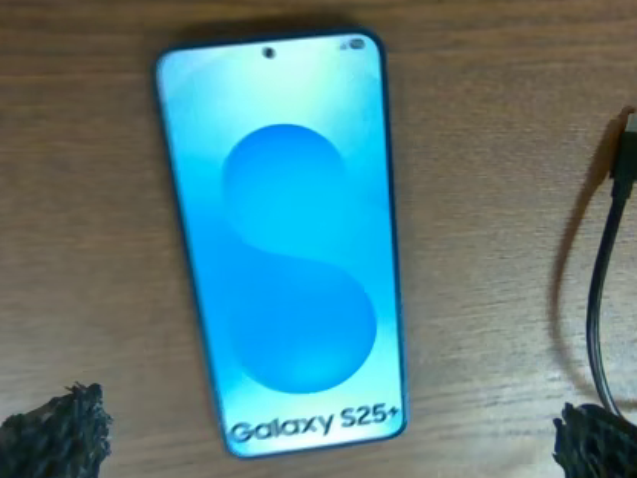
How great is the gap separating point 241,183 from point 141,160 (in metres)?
0.036

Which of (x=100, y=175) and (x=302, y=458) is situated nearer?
(x=100, y=175)

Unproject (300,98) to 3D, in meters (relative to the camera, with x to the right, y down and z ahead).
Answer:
(-0.006, -0.047, 0.167)

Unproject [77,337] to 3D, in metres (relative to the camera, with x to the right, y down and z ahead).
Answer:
(-0.092, 0.038, 0.193)

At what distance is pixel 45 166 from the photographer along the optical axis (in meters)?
0.176

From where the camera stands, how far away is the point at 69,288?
188mm

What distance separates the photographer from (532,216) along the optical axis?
19.4cm

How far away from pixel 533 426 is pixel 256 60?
0.194 m

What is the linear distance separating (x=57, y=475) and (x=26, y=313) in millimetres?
129

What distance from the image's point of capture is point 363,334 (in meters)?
0.192

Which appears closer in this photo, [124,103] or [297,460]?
[124,103]

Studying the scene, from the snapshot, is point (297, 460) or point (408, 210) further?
point (297, 460)

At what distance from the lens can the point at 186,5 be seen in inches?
6.53

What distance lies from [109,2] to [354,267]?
0.120 m

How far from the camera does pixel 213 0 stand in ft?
0.545

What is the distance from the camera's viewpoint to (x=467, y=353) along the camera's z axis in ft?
0.680

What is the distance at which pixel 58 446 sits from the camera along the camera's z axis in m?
0.079

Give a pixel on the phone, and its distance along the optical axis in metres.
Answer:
[300,250], 0.181 metres
